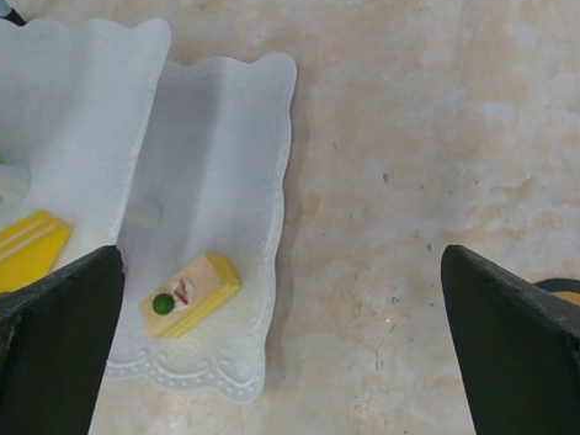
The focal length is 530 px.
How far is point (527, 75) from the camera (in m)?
0.355
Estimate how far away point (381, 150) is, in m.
0.377
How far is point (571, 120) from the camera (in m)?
0.340
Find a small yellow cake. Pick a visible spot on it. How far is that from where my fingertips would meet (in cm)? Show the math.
Where the fingertips would meet: pixel (281, 256), depth ≈ 14.9 cm
Small yellow cake: pixel (202, 286), depth ≈ 35.8 cm
Ahead = object depth − fingertip depth = 35.8 − 14.9 = 20.9 cm
Right of the fingertips ≈ -5.9 cm
Down from the fingertips ≈ 5.0 cm
Straight-line distance = √(ahead² + right² + down²) = √(20.9² + (-5.9)² + 5.0²) = 22.3 cm
